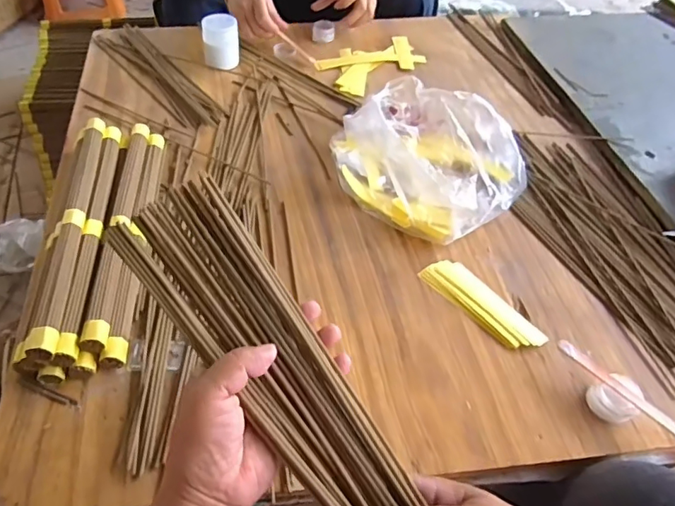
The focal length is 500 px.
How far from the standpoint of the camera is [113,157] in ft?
1.861

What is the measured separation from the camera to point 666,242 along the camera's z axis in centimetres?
60.9

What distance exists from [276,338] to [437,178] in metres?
0.259

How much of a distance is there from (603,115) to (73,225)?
0.701 meters

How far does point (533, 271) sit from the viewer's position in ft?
1.885

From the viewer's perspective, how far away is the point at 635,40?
2.977 ft

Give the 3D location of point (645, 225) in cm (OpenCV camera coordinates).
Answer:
(34.6, -3.1, 63.0)

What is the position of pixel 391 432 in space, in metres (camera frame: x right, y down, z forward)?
(0.043, 0.154, 0.444)

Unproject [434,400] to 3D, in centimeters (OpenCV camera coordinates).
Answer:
(8.2, 13.1, 46.4)

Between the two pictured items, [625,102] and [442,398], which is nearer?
[442,398]

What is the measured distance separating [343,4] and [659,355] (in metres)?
0.644

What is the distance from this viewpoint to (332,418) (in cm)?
31.9

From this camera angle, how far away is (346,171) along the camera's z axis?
613 millimetres

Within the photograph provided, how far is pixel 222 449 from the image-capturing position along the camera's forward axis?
0.916ft

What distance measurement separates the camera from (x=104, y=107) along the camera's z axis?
673 millimetres

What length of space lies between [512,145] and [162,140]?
1.418 feet

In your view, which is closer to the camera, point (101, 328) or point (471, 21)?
point (101, 328)

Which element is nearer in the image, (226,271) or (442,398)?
(226,271)

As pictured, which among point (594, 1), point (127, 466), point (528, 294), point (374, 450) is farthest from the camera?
point (594, 1)

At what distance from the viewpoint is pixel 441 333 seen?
1.673 ft

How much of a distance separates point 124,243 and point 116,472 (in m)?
0.192

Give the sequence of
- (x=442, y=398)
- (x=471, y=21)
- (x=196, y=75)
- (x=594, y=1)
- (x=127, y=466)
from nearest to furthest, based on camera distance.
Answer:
(x=127, y=466)
(x=442, y=398)
(x=196, y=75)
(x=471, y=21)
(x=594, y=1)

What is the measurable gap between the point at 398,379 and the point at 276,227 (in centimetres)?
21.4
